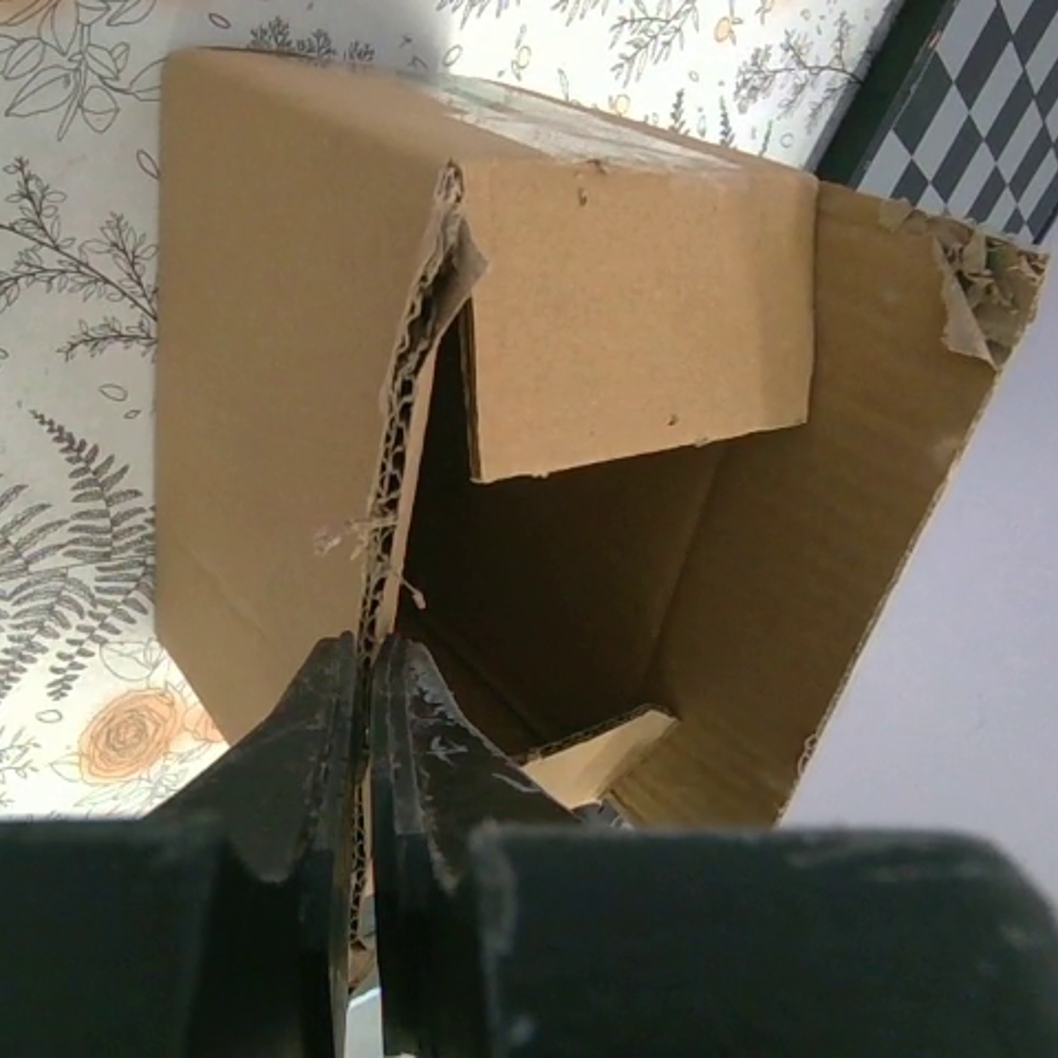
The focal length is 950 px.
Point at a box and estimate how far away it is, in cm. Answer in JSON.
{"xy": [576, 364], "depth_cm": 16.0}
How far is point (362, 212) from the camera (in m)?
0.160
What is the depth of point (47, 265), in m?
0.226
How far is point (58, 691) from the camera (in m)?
0.295
